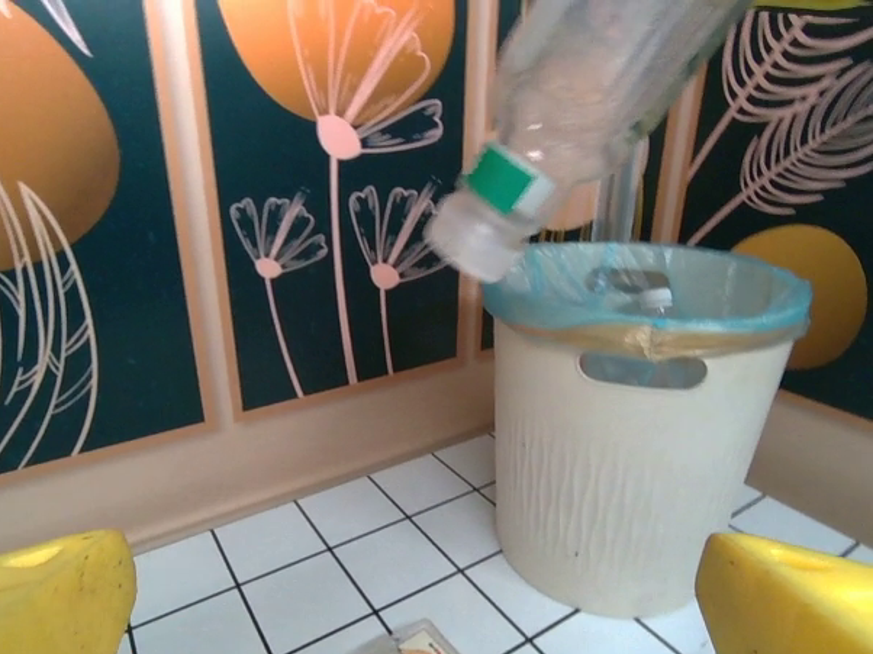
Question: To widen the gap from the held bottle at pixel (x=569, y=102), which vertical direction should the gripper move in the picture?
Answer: Down.

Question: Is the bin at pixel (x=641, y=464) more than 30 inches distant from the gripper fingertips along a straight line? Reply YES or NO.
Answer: NO.

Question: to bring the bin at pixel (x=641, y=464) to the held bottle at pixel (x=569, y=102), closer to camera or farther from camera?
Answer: Closer.

